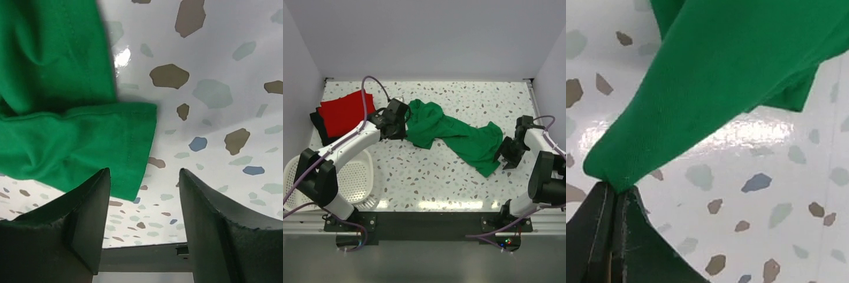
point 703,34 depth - 17.4 cm.
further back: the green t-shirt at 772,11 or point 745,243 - Point 745,243.
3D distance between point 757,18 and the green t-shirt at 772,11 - 0.7 cm.
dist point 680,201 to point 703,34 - 13.3 cm.
